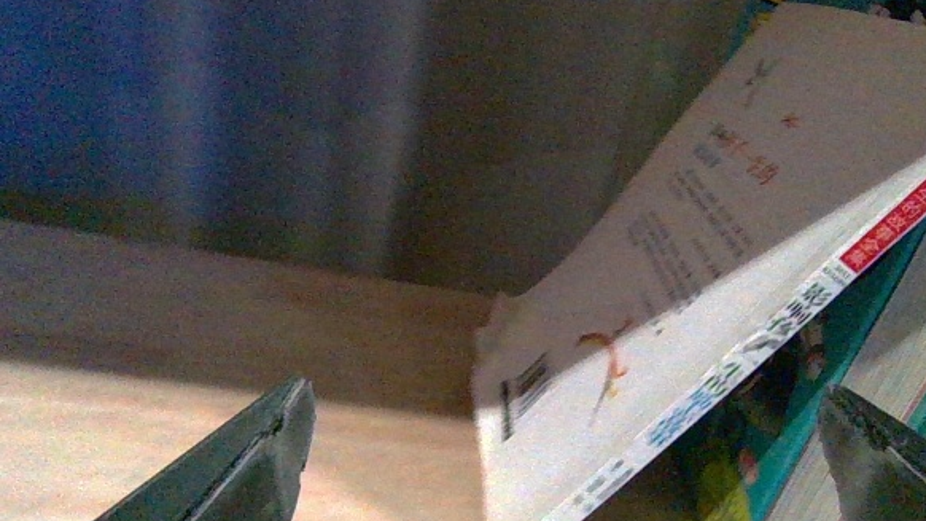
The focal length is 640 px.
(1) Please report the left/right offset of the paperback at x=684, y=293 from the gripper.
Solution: 4.8 centimeters to the right.
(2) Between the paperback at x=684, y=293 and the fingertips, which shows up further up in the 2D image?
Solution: The paperback at x=684, y=293.
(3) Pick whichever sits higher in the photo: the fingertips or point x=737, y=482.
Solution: The fingertips.
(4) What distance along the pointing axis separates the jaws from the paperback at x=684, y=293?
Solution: 9.5 centimeters.
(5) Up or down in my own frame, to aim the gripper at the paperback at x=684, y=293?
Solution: Down.
